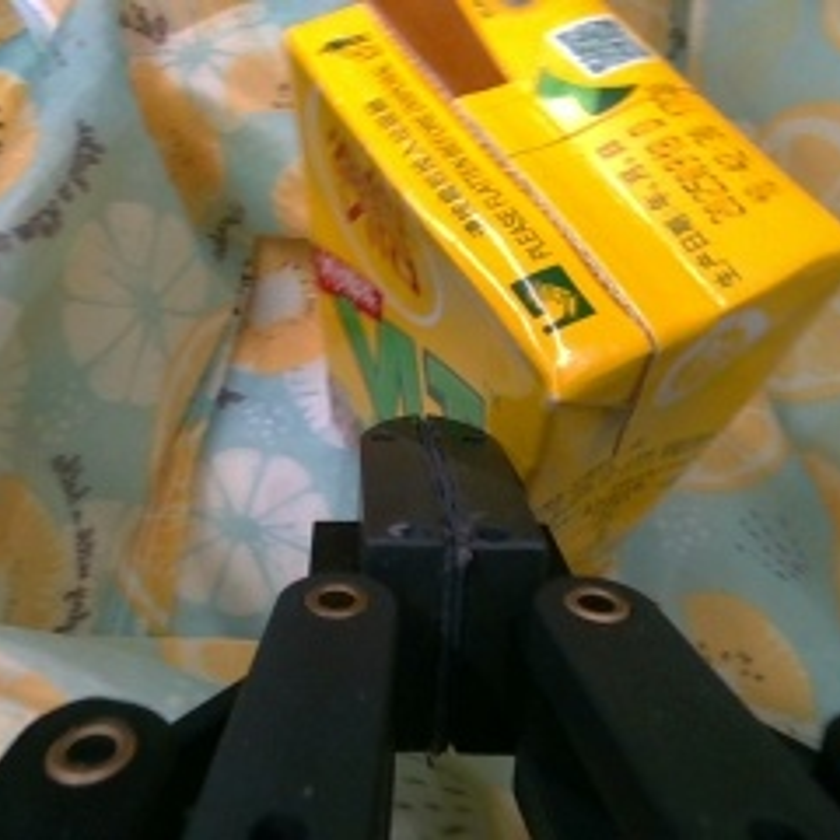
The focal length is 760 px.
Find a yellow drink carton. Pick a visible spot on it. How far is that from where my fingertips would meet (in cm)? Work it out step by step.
Where the fingertips would meet: pixel (405, 464), depth ≈ 11.2 cm
Yellow drink carton: pixel (579, 264), depth ≈ 9.1 cm
Ahead = object depth - fingertip depth = 9.1 - 11.2 = -2.1 cm
Right of the fingertips ≈ 1.9 cm
Down from the fingertips ≈ -2.5 cm
Distance = √(ahead² + right² + down²) = √((-2.1)² + 1.9² + (-2.5)²) = 3.8 cm
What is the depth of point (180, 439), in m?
0.182
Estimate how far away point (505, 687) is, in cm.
7.7
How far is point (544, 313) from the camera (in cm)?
8.9
